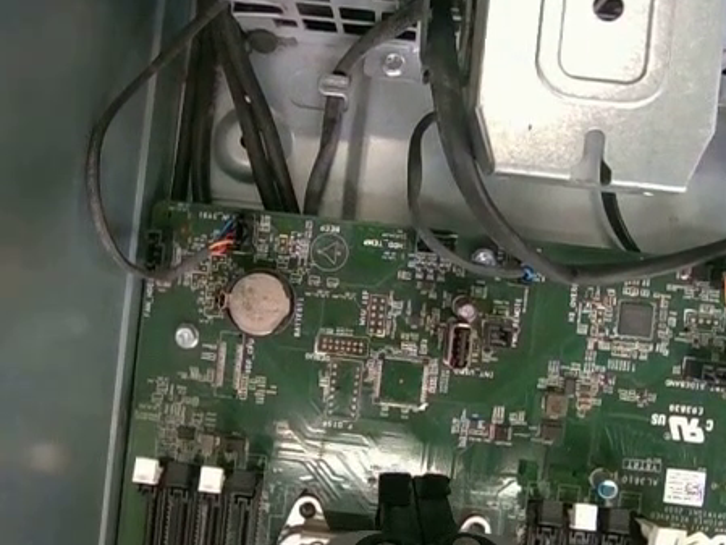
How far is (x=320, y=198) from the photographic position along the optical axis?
0.223 meters

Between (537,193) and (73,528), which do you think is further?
(537,193)

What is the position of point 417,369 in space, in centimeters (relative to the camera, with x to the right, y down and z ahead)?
(1.8, 3.2, 21.1)

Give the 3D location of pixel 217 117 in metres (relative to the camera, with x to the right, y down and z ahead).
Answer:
(-0.051, -0.055, 0.226)

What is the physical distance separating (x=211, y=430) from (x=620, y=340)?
138mm

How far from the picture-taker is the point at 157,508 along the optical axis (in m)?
0.213

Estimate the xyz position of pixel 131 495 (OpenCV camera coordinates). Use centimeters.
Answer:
(-7.6, 7.4, 21.5)

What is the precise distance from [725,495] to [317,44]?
20.5 centimetres

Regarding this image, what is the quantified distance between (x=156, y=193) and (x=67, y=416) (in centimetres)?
7.6

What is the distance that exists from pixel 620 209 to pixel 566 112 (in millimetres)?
105

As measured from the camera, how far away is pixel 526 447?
210 mm

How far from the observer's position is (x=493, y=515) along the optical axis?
211 mm

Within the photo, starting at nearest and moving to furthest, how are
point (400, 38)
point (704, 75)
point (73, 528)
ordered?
point (704, 75) → point (73, 528) → point (400, 38)

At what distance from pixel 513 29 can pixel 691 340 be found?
13.2cm

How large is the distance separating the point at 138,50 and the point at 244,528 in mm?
155

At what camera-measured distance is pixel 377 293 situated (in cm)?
21.1

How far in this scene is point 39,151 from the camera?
0.149 m

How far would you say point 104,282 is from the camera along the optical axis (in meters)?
0.192

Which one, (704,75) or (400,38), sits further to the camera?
(400,38)

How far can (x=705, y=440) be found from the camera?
0.681ft

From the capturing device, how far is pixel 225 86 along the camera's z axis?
0.741ft

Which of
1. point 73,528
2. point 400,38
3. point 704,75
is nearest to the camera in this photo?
point 704,75
